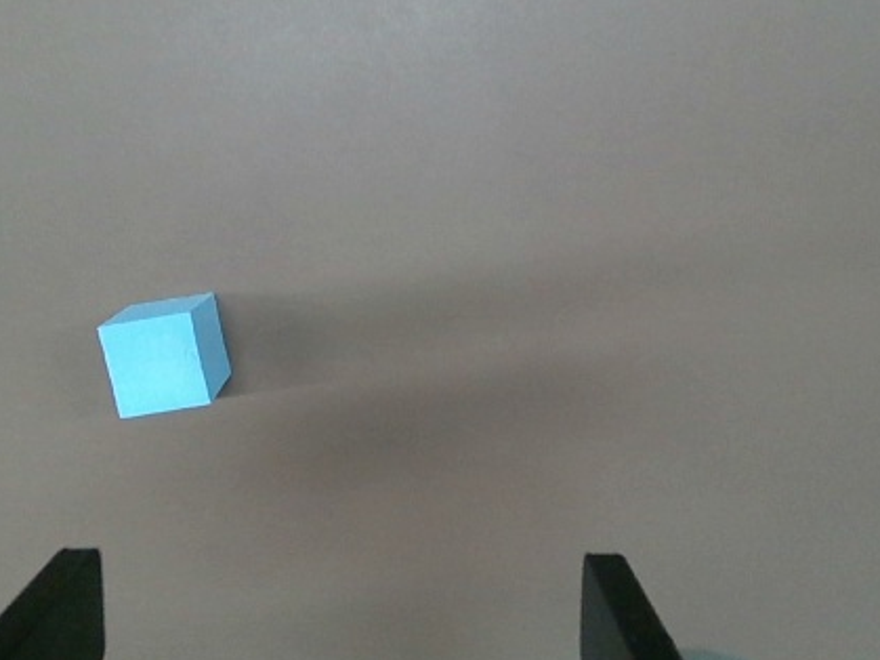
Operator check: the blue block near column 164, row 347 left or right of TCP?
Hmm, left.
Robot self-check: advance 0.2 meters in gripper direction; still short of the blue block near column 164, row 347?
yes
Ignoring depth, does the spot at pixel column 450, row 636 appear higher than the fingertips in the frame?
No.
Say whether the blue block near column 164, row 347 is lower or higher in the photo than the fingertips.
The blue block near column 164, row 347 is higher in the photo.
